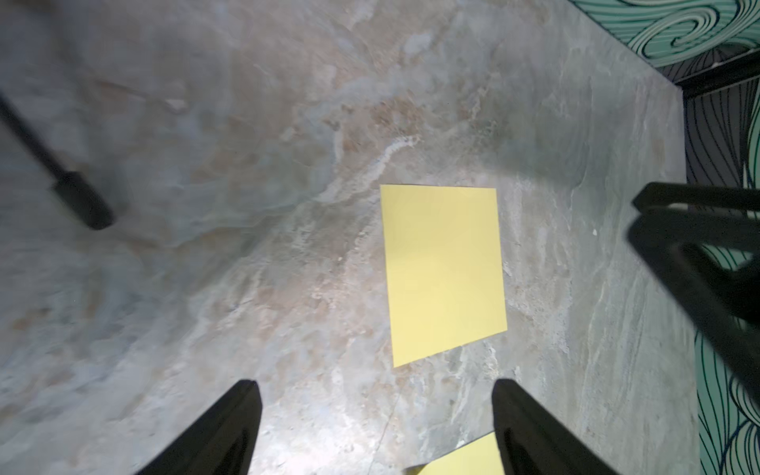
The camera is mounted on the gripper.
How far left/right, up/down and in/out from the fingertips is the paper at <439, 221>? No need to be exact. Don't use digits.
right by fifty-one millimetres, up by six millimetres, forward by one hundred thirty-two millimetres

